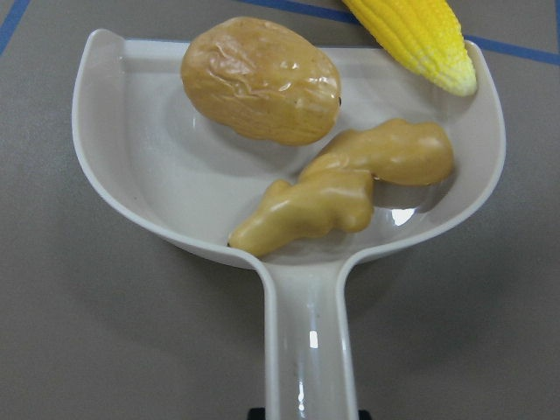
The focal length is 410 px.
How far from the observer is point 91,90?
221 millimetres

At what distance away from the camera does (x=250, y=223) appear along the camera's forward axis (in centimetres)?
20.5

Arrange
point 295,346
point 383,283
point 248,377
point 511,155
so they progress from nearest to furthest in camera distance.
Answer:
1. point 295,346
2. point 248,377
3. point 383,283
4. point 511,155

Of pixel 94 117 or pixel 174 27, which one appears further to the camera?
pixel 174 27

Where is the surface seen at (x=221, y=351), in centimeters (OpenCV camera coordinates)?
(-3.0, 7.2, 21.0)

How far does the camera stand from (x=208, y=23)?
0.280 meters

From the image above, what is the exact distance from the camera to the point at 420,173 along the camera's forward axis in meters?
0.222

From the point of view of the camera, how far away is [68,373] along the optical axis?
20.2cm

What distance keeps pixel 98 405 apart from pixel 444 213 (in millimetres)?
202

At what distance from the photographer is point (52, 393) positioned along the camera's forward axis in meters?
0.199

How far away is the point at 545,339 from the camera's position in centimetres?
22.2

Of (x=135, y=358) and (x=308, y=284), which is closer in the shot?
(x=308, y=284)

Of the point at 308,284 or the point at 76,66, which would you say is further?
the point at 76,66

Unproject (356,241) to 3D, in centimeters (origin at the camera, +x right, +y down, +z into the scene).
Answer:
(4.2, 1.6, 22.4)

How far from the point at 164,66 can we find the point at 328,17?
12.2 cm

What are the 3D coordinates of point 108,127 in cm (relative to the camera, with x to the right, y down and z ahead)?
(-9.5, -4.7, 22.6)

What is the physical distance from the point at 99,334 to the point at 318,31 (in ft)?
0.773

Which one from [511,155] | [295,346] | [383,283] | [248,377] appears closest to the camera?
[295,346]

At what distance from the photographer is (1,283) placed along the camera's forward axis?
215 mm

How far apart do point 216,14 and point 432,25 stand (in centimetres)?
14.4

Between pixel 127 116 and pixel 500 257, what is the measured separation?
23.3cm

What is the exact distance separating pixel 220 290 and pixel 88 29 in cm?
19.8

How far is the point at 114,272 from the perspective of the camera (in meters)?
0.220
